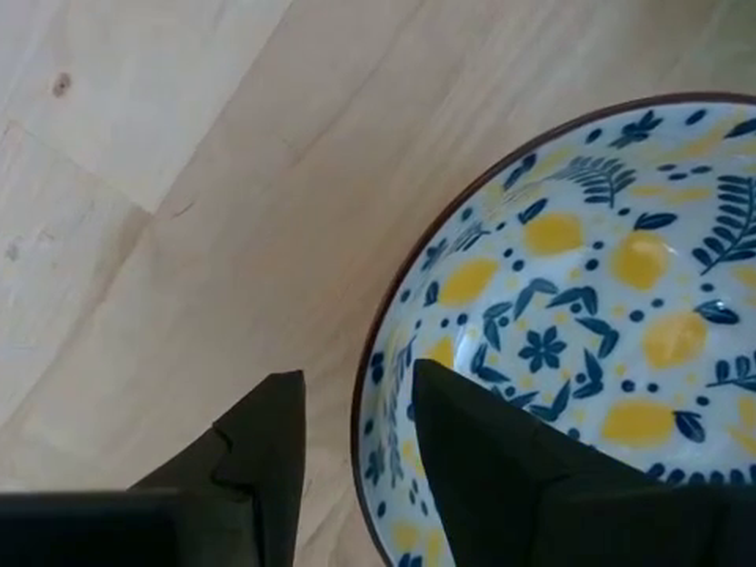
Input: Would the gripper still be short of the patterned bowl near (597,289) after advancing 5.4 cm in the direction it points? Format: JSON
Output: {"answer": false}
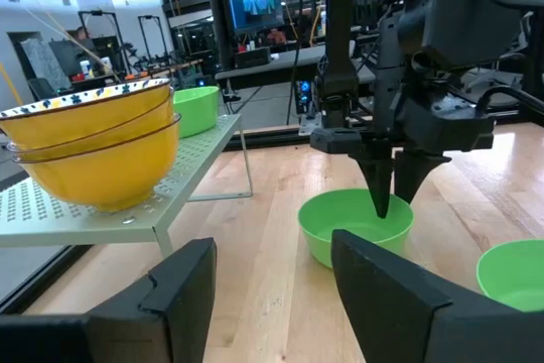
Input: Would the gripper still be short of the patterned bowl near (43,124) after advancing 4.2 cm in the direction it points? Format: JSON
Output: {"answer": true}
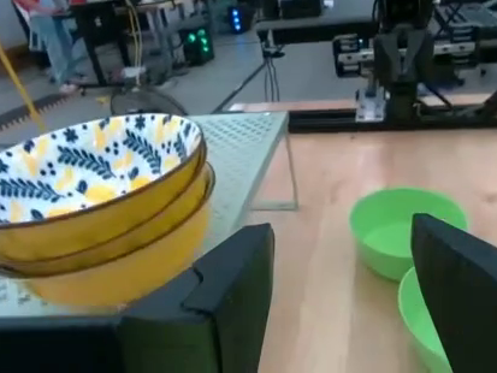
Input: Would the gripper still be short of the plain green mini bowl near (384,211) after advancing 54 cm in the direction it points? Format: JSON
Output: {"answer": false}
